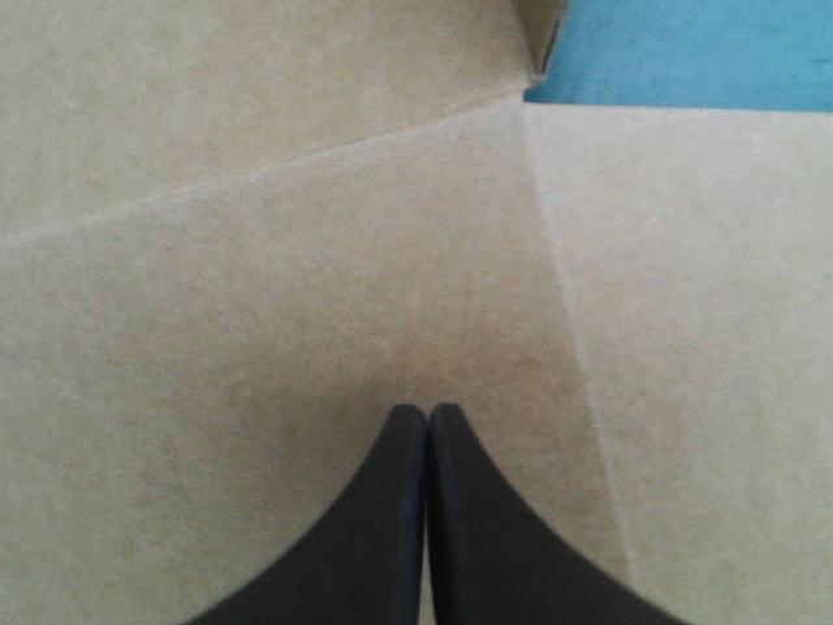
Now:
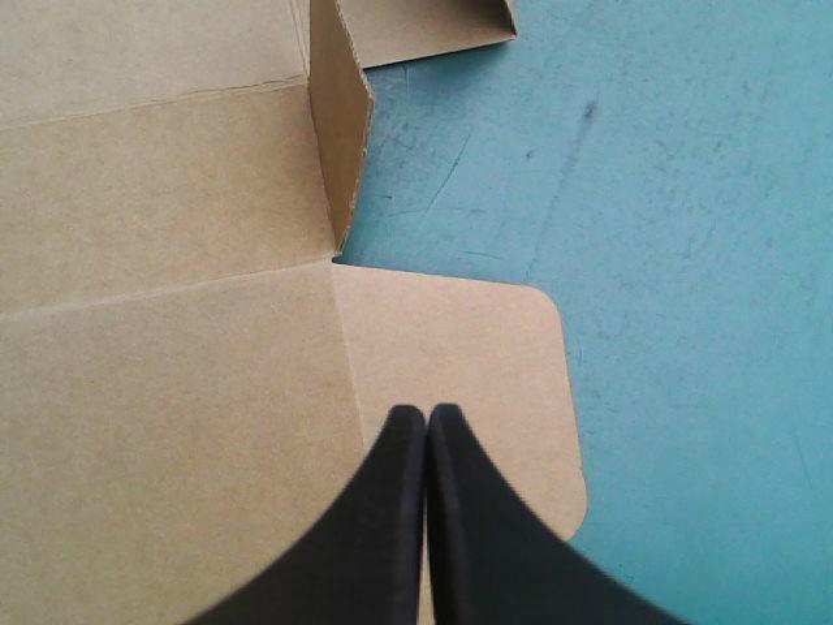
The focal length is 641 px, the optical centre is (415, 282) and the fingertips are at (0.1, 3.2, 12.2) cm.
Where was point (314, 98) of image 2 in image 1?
out of view
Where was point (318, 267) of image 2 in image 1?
[494, 115]
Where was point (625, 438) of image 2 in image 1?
out of view
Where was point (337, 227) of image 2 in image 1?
[533, 19]
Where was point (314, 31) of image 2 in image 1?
out of view
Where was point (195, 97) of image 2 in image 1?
out of view
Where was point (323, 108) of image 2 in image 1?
out of view
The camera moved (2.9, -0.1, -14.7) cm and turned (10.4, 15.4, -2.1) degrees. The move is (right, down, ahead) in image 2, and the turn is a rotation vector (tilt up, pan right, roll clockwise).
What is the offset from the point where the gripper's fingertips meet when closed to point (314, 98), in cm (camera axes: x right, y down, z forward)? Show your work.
Match in image 1: out of view, so can't triangulate
Depth ≈ 29.9 cm
Right of the camera = (x - centre x) * depth / focal length = (314 - 415) * 29.9 / 641 = -4.7 cm
Down from the camera = (y - centre y) * depth / focal length = (98 - 282) * 29.9 / 641 = -8.6 cm
From the fingertips = (right, down, depth) - fingertips = (-4.7, -8.6, 29.9) - (0.1, 3.2, 12.2) = (-4.8, -11.8, 17.7) cm
Between the fingers? no
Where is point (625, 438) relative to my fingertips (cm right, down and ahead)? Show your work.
Match in image 1: out of view, so can't triangulate
Depth ≈ 31.8 cm
Right of the camera = (x - centre x) * depth / focal length = (625 - 415) * 31.8 / 641 = 10.4 cm
Down from the camera = (y - centre y) * depth / focal length = (438 - 282) * 31.8 / 641 = 7.7 cm
From the fingertips = (right, down, depth) - fingertips = (10.4, 7.7, 31.8) - (0.1, 3.2, 12.2) = (10.3, 4.5, 19.6) cm
Between the fingers? no
